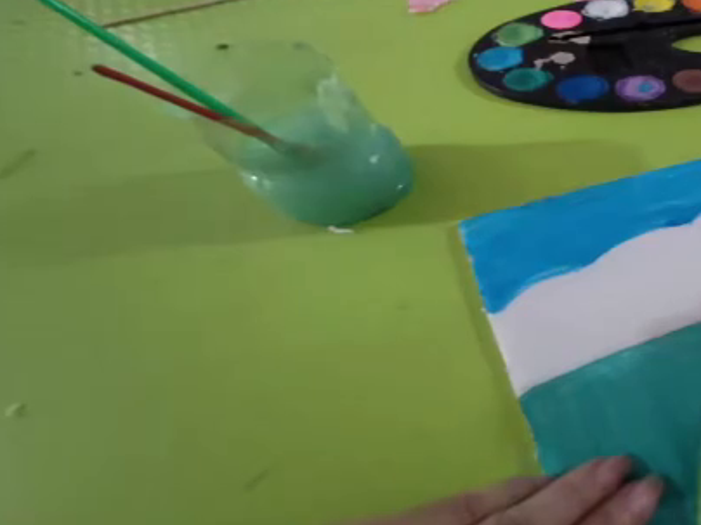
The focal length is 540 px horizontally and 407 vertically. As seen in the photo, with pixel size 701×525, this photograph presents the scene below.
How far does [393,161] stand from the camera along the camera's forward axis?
27.5 cm

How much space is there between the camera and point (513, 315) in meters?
0.223

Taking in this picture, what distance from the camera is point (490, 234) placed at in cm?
25.0

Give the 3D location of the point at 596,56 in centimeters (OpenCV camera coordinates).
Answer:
(13.0, -16.3, 29.3)

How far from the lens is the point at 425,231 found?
26.9 cm

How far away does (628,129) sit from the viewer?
0.841 ft

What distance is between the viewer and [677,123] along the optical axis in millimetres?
246

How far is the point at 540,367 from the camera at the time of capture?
0.678 ft

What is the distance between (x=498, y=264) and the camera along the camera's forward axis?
23.8 centimetres

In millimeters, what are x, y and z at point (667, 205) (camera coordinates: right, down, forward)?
(131, -29, 218)

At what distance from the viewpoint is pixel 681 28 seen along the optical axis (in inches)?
11.09

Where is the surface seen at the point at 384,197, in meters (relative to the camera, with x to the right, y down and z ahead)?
(0.012, -0.039, 0.281)
